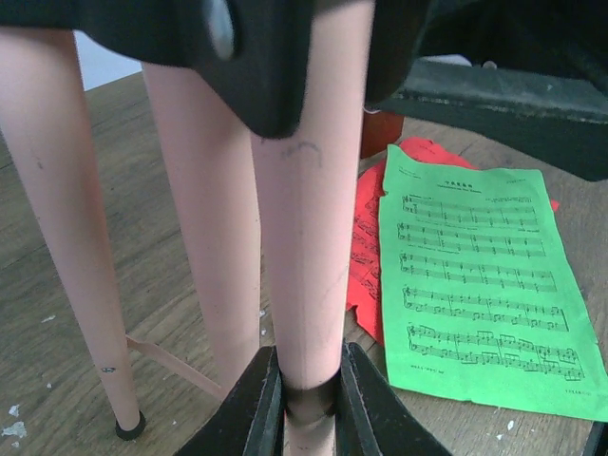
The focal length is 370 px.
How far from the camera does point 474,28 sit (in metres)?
0.106

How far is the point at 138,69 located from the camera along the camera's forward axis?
1.878 ft

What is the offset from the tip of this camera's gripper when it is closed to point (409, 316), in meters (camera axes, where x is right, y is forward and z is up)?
(0.095, 0.254, -0.046)

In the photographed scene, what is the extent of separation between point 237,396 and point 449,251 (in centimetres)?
38.1

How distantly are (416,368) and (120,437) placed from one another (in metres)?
0.238

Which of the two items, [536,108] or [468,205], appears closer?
[536,108]

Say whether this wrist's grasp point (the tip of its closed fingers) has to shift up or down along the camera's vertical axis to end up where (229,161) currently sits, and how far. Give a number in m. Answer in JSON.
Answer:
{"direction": "up", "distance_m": 0.049}

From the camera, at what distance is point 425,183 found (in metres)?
0.469

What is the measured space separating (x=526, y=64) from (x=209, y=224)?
0.300 feet

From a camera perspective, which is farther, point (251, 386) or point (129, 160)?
point (129, 160)

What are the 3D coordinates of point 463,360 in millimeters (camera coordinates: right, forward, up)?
(138, 329, -115)

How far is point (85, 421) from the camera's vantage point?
275 millimetres

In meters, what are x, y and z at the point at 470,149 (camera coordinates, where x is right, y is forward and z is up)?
(0.233, 0.530, 0.117)

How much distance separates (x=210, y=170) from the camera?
0.075 meters

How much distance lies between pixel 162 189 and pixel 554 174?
519 mm

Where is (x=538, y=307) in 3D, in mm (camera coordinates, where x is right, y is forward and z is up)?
(233, 373, -77)

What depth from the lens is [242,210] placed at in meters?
0.085

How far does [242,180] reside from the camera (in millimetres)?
79

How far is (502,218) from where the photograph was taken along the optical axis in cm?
44.4

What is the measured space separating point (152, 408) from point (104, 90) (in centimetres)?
45.6

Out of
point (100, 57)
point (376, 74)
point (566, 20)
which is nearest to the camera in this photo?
point (376, 74)

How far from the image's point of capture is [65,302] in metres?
0.330

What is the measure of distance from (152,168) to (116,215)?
0.078 meters

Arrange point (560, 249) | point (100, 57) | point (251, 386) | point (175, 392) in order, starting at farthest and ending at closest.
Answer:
1. point (100, 57)
2. point (560, 249)
3. point (175, 392)
4. point (251, 386)

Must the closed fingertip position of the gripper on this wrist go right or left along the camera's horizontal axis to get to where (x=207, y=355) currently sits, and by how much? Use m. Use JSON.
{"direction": "left", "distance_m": 0.086}

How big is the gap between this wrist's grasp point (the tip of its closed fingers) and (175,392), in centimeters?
24.3

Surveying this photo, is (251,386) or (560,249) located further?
(560,249)
